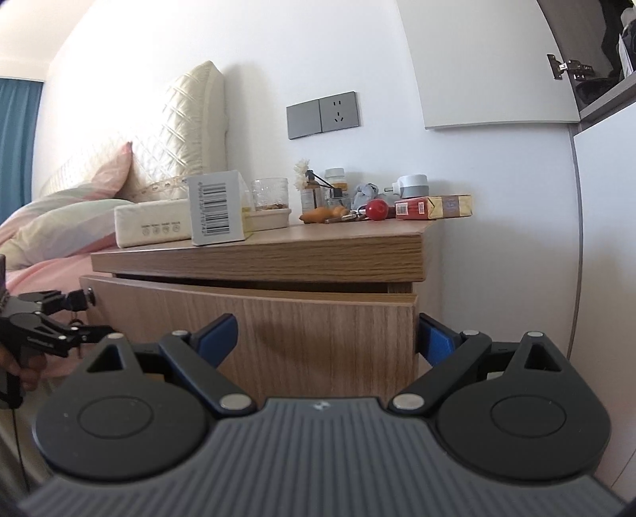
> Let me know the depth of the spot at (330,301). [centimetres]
12.6 centimetres.
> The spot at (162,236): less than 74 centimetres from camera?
Yes.
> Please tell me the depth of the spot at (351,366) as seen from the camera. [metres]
0.124 metres.
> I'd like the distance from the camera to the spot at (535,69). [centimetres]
41.2 centimetres.
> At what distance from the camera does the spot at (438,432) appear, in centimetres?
4.6 centimetres.
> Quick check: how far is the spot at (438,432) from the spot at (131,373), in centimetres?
7.3 centimetres.
